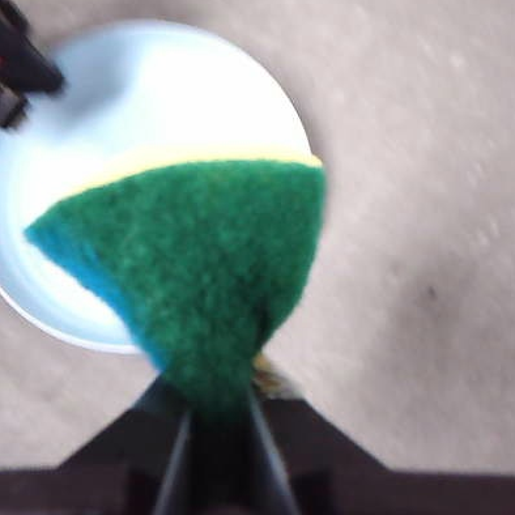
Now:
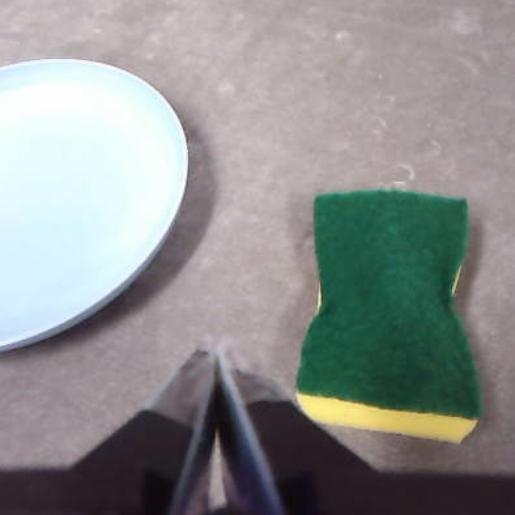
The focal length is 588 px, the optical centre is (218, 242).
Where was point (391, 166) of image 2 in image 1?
[478, 219]
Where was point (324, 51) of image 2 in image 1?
[438, 76]
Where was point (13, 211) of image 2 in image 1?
hidden
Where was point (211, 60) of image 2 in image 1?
[327, 61]
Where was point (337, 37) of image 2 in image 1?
[453, 61]
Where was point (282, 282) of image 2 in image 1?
[367, 313]
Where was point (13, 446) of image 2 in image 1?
hidden
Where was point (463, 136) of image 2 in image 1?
out of view
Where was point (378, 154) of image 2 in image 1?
[469, 204]
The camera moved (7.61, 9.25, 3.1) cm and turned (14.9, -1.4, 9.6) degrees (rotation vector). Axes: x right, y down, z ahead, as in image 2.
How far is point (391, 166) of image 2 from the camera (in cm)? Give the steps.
In image 1: (478, 219)
Lens distortion: small
With the camera's turn undone = (478, 219) rotated by (-14.9, 1.4, -9.6) degrees = (505, 328)
Parallax in y = 328 - 166 = 162 px
Pixels from centre = 328 - 242 = 86 px
Depth = (focal length × move down - pixels from centre × move ahead) / parallax = (588 × 9.25 - 86 × 3.1) / 162 = (5439 - 266.6) / 162 = 5172.4 / 162 = 31.9 cm
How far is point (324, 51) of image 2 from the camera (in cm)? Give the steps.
In image 1: (438, 76)
Lens distortion: small
With the camera's turn undone = (438, 76) rotated by (-14.9, 1.4, -9.6) degrees = (427, 198)
Parallax in y = 198 - 51 = 147 px
Pixels from centre = 198 - 242 = -44 px
Depth = (focal length × move down - pixels from centre × move ahead) / parallax = (588 × 9.25 - (-44) × 3.1) / 147 = (5439 - (-136.4)) / 147 = 5575.4 / 147 = 37.9 cm
